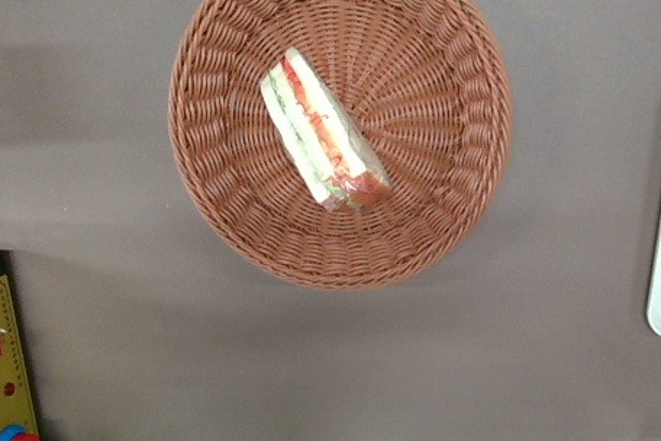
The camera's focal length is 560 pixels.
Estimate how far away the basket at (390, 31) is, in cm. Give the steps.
Real span ≈ 28.9 cm
Edge pixels: (170, 110), (509, 110)
Span in the image = 509 - 170 = 339 px
Distance from the camera = focal length * real span / span in the image = 560 * 28.9 / 339 = 47.7 cm
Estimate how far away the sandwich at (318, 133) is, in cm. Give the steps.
Real span ≈ 5.8 cm
Edge pixels: (288, 154), (348, 114)
Span in the image = sqrt((348 - 288)^2 + (154 - 114)^2) = 72 px
Distance from the camera = focal length * real span / span in the image = 560 * 5.8 / 72 = 45.1 cm
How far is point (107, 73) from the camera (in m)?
0.52
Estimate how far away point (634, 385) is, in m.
0.62
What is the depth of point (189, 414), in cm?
64.3
